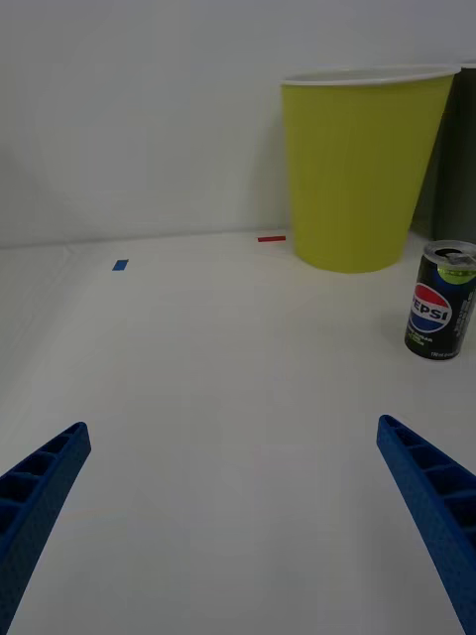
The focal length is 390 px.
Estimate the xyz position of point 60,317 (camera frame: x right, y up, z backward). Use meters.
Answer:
(-0.228, 0.003, -0.504)

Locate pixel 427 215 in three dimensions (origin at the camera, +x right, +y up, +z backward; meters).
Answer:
(0.326, 0.177, -0.660)

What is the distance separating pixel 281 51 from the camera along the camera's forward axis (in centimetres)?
53.2

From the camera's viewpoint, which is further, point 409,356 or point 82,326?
point 82,326

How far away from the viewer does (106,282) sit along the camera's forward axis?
57.5 centimetres

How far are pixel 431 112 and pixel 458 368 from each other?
280 millimetres

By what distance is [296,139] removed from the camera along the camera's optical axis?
0.469 metres

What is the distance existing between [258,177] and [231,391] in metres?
0.403

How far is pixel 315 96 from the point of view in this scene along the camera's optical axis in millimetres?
415

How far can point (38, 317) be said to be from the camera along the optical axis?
0.507 metres

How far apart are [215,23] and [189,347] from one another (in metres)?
0.435

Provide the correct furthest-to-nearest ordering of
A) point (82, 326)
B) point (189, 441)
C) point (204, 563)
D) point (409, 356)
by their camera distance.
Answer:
point (82, 326)
point (409, 356)
point (189, 441)
point (204, 563)

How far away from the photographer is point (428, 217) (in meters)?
0.662

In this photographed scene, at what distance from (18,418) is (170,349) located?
15.7 cm

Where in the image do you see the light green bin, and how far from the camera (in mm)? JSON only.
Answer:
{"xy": [358, 165], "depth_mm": 447}

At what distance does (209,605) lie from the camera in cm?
22.0

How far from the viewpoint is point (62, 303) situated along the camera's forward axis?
0.534 metres

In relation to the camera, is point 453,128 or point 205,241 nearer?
point 453,128
